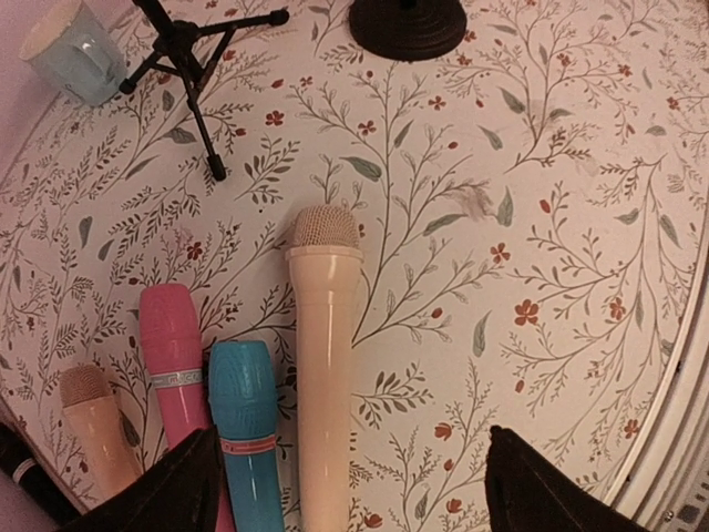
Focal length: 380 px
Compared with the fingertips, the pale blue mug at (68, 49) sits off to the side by 26 centimeters left.
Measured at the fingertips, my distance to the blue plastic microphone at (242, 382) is 14 centimeters.
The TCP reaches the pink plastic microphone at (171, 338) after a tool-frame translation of 12 centimeters left, 6 centimeters down and 12 centimeters forward.
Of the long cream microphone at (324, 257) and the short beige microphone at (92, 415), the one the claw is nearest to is the long cream microphone.
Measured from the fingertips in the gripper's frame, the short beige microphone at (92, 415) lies 19 centimeters left, 11 centimeters down and 8 centimeters forward.
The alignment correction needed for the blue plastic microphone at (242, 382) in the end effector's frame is 7 centimeters left and 7 centimeters down.
